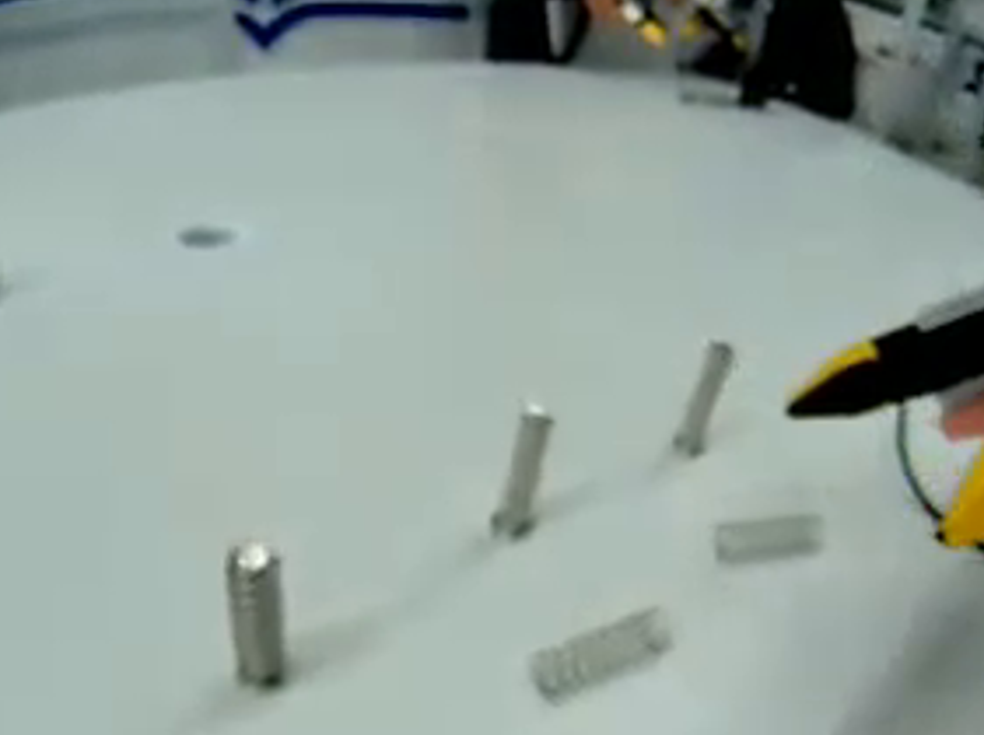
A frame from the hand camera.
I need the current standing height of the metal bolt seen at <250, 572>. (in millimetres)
57
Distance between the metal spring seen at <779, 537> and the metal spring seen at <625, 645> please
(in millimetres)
100
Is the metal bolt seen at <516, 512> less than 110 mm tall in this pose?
Yep
